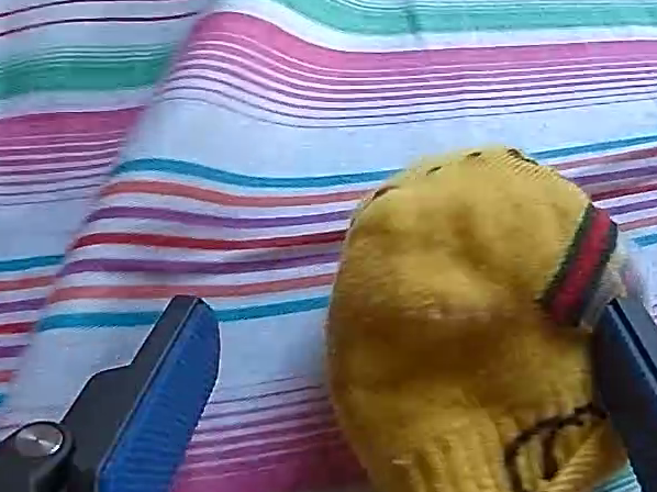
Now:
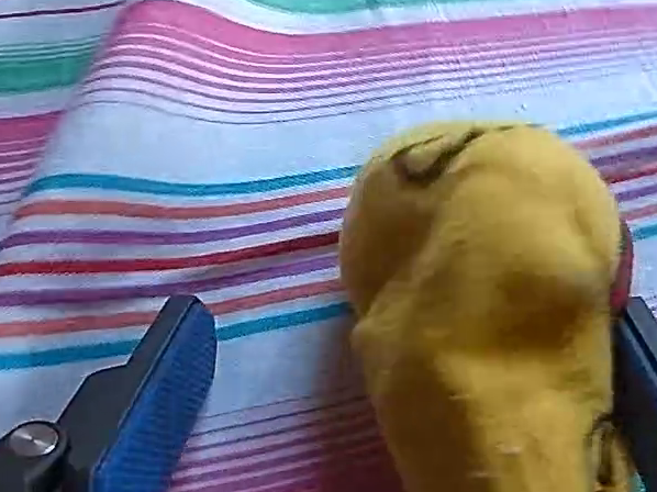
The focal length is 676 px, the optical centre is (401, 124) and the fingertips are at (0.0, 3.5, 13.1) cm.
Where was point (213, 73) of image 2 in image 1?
[279, 81]
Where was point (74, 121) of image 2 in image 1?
[154, 115]
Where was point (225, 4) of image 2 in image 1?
[288, 21]
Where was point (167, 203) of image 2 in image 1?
[235, 192]
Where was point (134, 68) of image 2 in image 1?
[210, 71]
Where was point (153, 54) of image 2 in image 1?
[226, 60]
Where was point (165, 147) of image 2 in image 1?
[236, 143]
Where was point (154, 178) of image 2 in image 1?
[226, 169]
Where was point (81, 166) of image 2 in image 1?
[163, 153]
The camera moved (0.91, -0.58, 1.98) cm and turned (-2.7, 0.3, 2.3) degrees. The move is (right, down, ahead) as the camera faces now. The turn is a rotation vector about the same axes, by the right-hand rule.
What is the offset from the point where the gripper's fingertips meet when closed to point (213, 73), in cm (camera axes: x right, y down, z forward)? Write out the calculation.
Same point in image 1: (279, 81)
Lens distortion: small
With the camera's turn undone = (279, 81) rotated by (2.7, -0.3, -2.3) degrees = (273, 54)
Shift in x = 273 - 213 = 60 px
Pixels from centre = 273 - 401 = -128 px
Depth = (focal length * move right - pixels from centre * move ahead) / shift = (676 * 0.91 - (-128) * 1.98) / 60 = (615.16 - (-253.44)) / 60 = 868.6 / 60 = 14.5 cm
Right of the camera ~ -4.2 cm
Down from the camera ~ -1.1 cm
Offset = (right, down, depth) - fingertips = (-4.2, -1.1, 14.5) - (0.0, 3.5, 13.1) = (-4.2, -4.6, 1.4) cm
Between the fingers? no
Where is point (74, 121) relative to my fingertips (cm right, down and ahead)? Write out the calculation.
Same point in image 1: (154, 115)
Lens distortion: too large to triangulate
Depth ~ 11.7 cm
Right of the camera ~ -6.2 cm
Down from the camera ~ -0.1 cm
Offset = (right, down, depth) - fingertips = (-6.2, -0.1, 11.7) - (0.0, 3.5, 13.1) = (-6.2, -3.6, -1.4) cm
Between the fingers? no
